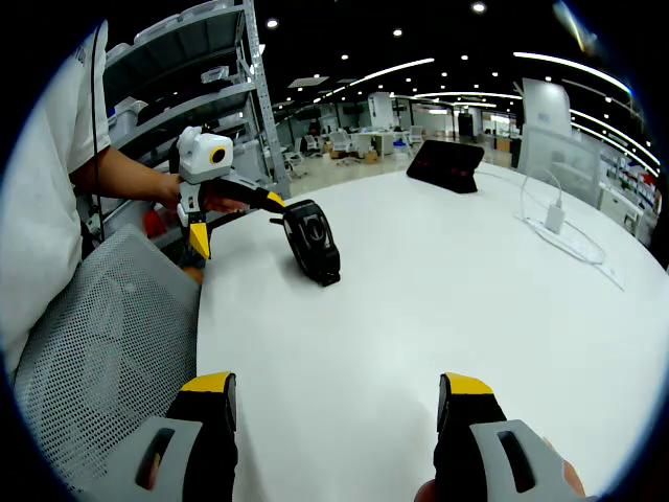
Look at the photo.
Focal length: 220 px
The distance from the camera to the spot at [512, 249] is 9.9 inches.
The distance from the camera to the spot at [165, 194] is 10.1 inches.
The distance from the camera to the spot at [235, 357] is 7.5 inches.
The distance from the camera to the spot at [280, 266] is 12.6 inches.
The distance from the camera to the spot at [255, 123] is 50.5 inches.
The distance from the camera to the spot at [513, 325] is 6.3 inches.
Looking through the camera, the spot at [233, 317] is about 9.6 inches away.
